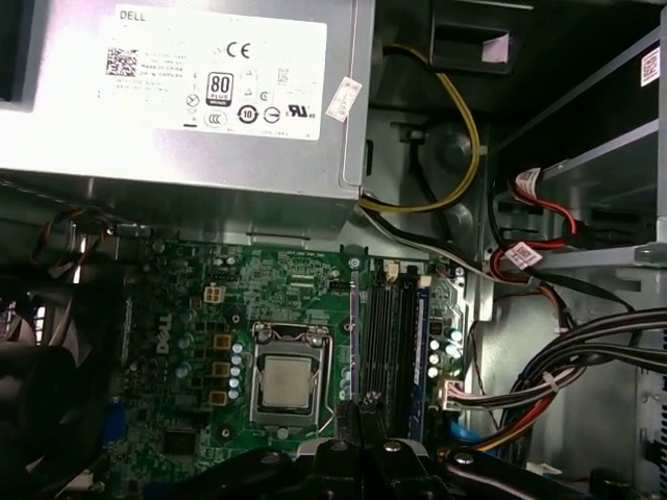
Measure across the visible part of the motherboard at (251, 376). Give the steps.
Actual size ≈ 19.9 cm
Edges: (122, 368), (426, 387)
Size in the image = √((426 − 122)² + (387 − 368)²) = 305 px
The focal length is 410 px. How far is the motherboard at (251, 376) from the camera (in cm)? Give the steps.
Distance = focal length × actual size ÷ size in the image = 410 × 19.9 ÷ 305 = 26.8 cm
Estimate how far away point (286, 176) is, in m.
0.14
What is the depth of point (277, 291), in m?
0.28
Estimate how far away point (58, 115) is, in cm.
13.9
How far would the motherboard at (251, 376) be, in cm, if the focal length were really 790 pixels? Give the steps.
Distance = focal length × actual size ÷ size in the image = 790 × 19.9 ÷ 305 = 51.5 cm
